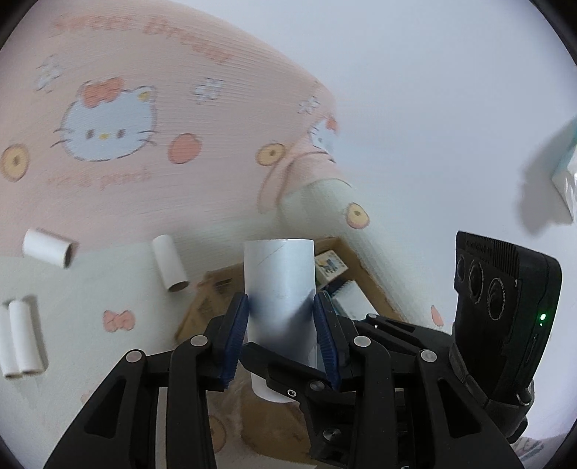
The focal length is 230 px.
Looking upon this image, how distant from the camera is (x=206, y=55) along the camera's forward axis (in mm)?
289

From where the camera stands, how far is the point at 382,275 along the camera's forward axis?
399mm

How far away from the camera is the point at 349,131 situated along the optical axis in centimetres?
56.6

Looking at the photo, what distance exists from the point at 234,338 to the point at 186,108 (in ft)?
1.365

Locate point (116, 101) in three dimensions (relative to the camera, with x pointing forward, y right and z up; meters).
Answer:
(0.245, -0.281, 0.223)

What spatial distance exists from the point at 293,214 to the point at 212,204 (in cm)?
19.2

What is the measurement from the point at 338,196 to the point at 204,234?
30.5cm

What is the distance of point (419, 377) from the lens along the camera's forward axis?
0.061 metres

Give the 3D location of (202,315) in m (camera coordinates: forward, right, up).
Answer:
(0.223, -0.093, -0.087)

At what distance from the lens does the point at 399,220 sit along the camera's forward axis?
468mm

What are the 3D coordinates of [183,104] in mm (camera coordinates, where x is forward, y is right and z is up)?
(338, -192, 240)

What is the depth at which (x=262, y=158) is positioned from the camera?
1.760 ft

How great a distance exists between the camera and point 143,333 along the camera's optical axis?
280 millimetres

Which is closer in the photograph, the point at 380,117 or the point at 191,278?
the point at 191,278

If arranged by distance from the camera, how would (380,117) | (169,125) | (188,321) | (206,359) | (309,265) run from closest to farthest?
(206,359)
(309,265)
(188,321)
(169,125)
(380,117)

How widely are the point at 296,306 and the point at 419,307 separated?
0.362m

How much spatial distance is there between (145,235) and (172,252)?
8.2 centimetres

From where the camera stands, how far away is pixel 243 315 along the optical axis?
0.109m

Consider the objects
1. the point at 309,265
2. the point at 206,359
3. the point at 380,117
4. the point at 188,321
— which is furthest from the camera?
the point at 380,117

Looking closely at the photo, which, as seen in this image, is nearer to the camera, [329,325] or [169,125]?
[329,325]

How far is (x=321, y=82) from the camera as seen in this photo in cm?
50.0

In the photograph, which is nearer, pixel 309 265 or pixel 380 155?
pixel 309 265

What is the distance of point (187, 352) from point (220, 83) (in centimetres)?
44.2
